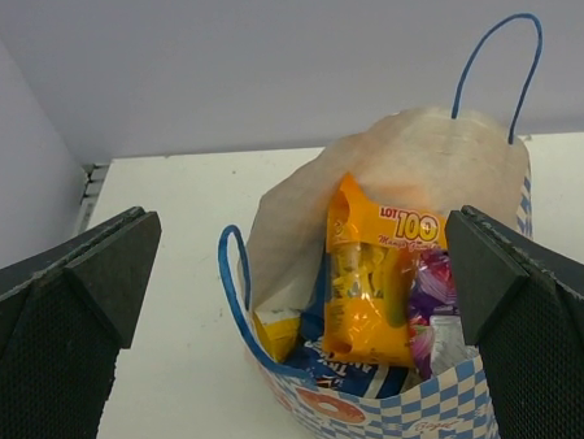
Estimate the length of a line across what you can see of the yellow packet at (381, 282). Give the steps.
Actual size: about 14.6 cm
Opposite edges: (375, 364), (388, 206)
Apparent size = sqrt((388 - 375)^2 + (364 - 206)^2) = 159 px
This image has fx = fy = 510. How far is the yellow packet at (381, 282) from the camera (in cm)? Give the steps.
Depth = focal length * actual size / apparent size = 510 * 14.6 / 159 = 46.8 cm
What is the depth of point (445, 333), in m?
0.42
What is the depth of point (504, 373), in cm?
8.3
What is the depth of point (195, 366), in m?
0.57
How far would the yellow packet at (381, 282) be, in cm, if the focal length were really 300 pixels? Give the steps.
Depth = focal length * actual size / apparent size = 300 * 14.6 / 159 = 27.5 cm
